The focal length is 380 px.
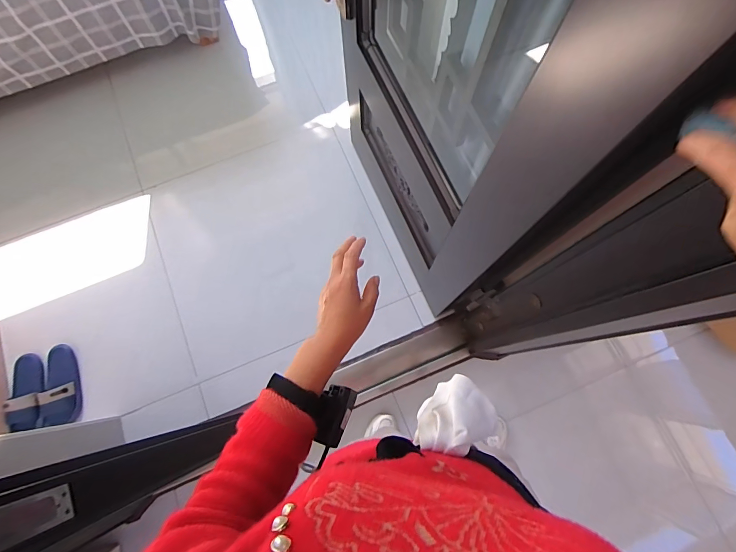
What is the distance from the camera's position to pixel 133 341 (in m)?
1.688

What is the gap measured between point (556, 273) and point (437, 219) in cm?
31.9

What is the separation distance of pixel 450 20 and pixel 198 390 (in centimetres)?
127.3

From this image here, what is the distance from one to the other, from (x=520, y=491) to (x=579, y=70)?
0.890 meters

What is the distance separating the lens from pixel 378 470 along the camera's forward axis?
305 millimetres

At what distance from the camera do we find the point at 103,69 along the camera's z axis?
5.063ft

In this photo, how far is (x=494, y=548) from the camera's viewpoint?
24.7 centimetres

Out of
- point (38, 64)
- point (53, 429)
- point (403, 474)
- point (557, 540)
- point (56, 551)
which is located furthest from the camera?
point (38, 64)

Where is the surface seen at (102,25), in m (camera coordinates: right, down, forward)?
(-0.979, -0.923, 1.414)

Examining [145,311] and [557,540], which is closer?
[557,540]

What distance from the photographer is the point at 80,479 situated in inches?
20.83

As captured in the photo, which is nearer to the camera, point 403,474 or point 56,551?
point 403,474

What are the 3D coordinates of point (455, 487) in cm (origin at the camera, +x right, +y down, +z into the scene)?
(6.8, 16.5, 29.9)

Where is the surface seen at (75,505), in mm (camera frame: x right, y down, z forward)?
(-388, 305, 509)

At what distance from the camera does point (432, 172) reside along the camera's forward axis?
2.832 ft

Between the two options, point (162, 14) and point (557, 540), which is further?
point (162, 14)

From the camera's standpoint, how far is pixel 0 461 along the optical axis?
87.5 centimetres

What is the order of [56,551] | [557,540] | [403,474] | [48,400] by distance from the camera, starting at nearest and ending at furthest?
[557,540] < [403,474] < [56,551] < [48,400]

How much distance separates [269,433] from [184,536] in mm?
110

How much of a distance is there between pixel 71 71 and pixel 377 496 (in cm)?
192.3

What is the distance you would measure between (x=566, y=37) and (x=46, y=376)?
1.789 m

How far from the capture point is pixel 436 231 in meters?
1.044

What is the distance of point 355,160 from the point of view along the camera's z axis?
62.43 inches
